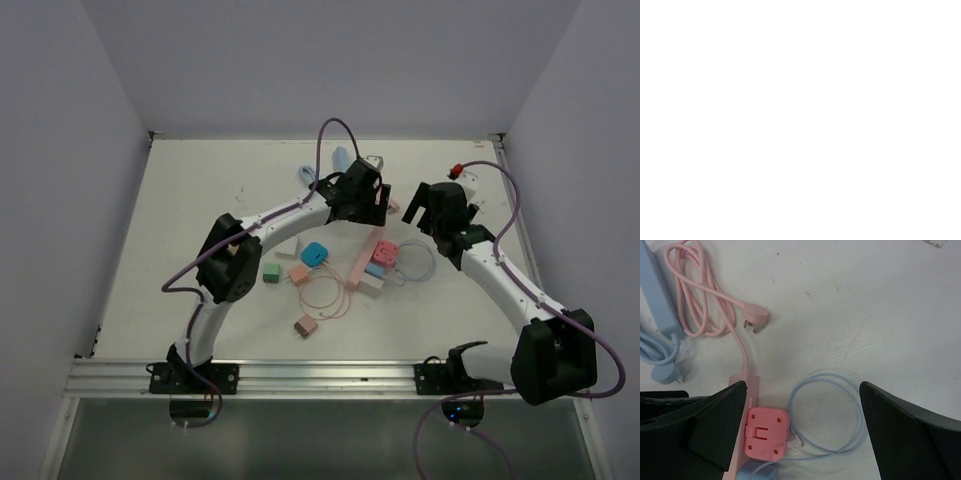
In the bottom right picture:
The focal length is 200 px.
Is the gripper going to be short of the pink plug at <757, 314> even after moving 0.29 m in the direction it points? No
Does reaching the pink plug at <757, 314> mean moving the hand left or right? Left
